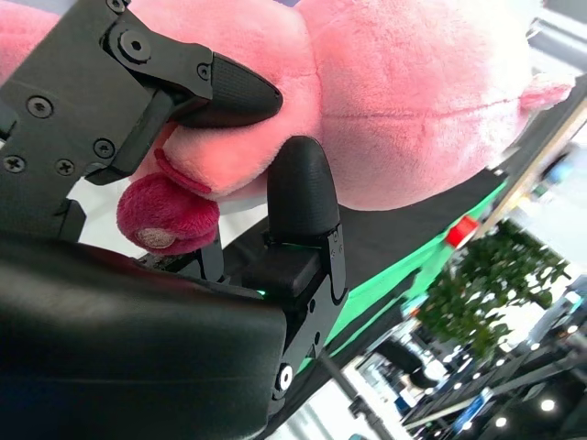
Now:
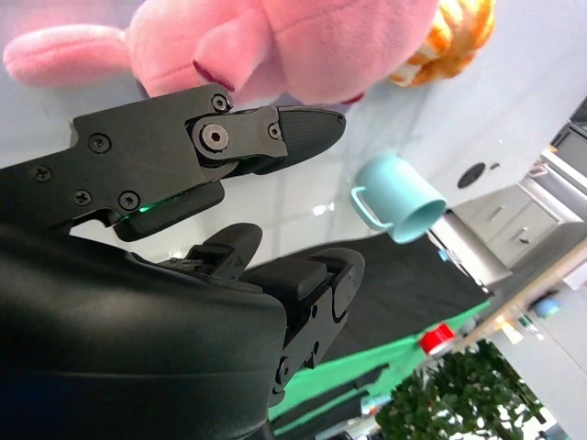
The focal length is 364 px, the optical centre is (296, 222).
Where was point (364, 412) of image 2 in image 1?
[405, 315]
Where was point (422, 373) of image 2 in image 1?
[449, 266]
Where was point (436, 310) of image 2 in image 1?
[457, 203]
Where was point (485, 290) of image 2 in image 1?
[498, 172]
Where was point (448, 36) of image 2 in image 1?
out of view
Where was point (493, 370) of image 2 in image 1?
[515, 245]
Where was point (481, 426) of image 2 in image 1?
[512, 297]
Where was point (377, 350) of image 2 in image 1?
[407, 259]
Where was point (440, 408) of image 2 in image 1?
[473, 292]
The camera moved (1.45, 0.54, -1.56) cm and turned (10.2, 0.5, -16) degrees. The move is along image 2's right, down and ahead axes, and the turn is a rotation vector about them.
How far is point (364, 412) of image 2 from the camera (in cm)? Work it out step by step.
Match in image 1: (405, 315)
Lens distortion: small
Without the rotation = (405, 315) rotated by (-10.2, -0.5, 16) degrees = (368, 416)
Disparity in x = 368 - 364 = 4 px, too small to triangulate
Estimated depth ≈ 138.9 cm
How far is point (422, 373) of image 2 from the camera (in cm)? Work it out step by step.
Match in image 1: (449, 266)
Lens distortion: small
Without the rotation = (449, 266) rotated by (-10.2, -0.5, 16) degrees = (425, 376)
Disparity in x = 425 - 422 = 3 px, too small to triangulate
Estimated depth ≈ 373.8 cm
